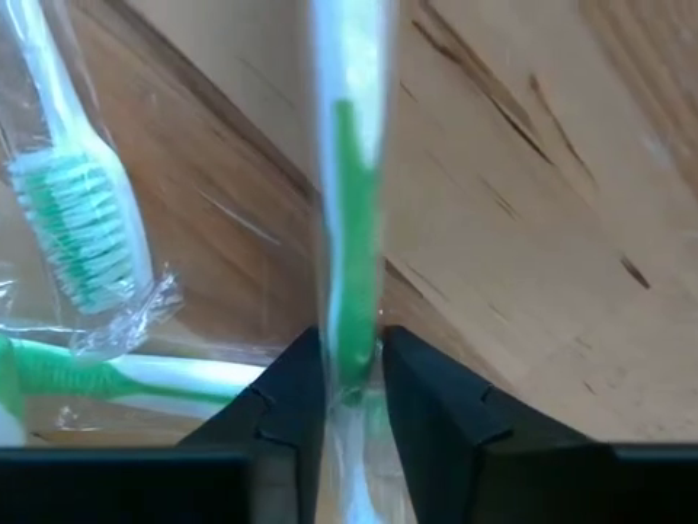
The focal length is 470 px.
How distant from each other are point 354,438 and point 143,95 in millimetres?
82

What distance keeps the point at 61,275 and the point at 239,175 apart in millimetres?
36

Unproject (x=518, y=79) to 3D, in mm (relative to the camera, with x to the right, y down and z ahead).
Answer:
(29, -31, 82)

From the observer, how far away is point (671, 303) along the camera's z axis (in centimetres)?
10.1

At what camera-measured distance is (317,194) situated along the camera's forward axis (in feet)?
0.28

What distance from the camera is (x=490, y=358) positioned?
0.10 m

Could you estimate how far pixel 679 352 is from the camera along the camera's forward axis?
106mm

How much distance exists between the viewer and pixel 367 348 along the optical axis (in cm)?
9.7

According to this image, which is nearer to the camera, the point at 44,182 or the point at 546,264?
the point at 44,182

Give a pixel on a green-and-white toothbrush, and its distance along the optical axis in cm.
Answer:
(346,217), 8.6 cm

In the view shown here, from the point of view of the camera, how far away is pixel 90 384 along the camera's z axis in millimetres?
95

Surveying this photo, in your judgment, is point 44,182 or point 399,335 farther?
point 399,335

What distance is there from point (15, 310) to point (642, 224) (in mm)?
123

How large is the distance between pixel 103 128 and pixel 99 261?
23 mm

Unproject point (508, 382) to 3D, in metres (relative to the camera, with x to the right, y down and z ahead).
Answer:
(0.035, 0.027, 0.108)

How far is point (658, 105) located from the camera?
0.09 m

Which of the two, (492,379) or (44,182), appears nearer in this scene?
(44,182)

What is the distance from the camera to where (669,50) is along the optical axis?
0.268ft
